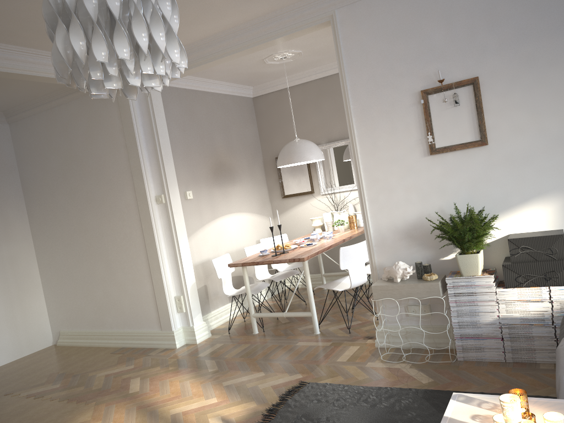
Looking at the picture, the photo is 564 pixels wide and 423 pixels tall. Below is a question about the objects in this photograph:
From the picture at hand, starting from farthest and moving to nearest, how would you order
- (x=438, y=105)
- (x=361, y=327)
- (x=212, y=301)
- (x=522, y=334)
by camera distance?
(x=212, y=301) → (x=361, y=327) → (x=438, y=105) → (x=522, y=334)

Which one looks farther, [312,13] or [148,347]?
[148,347]

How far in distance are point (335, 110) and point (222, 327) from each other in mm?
2965

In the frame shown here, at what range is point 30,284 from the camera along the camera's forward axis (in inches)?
225

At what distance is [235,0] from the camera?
3.54 meters

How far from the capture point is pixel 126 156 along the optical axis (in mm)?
4868

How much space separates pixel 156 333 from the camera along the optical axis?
4.98 m

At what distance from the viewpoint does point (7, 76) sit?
150 inches

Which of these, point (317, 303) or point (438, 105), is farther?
point (317, 303)

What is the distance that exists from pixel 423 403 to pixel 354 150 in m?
1.90

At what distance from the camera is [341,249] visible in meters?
4.33

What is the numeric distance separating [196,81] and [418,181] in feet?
10.0

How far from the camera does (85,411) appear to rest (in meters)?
3.65

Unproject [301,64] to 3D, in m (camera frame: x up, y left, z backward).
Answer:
(1.82, -0.22, -5.74)

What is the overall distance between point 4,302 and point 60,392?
1853mm

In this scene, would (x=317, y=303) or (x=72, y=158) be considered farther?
(x=317, y=303)

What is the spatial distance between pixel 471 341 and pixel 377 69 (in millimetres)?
2065

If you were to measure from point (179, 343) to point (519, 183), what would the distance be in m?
3.41

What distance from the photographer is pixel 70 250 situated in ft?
18.0

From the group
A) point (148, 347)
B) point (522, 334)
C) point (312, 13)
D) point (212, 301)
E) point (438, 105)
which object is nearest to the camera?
point (522, 334)

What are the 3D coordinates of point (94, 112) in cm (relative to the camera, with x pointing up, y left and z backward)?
(109, 192, -500)

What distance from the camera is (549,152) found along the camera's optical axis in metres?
3.18

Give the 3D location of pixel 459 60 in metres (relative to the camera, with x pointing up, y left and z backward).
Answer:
(1.09, -1.23, -3.37)
